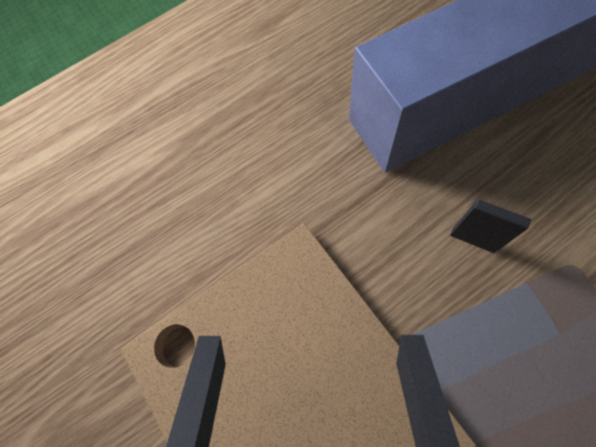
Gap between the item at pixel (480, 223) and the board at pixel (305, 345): 7.9 cm
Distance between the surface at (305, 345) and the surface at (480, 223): 13.2 cm
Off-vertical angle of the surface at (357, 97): 0°
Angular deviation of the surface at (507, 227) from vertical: 0°
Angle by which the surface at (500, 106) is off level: 90°
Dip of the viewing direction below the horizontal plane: 69°
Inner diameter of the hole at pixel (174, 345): 2.7 cm
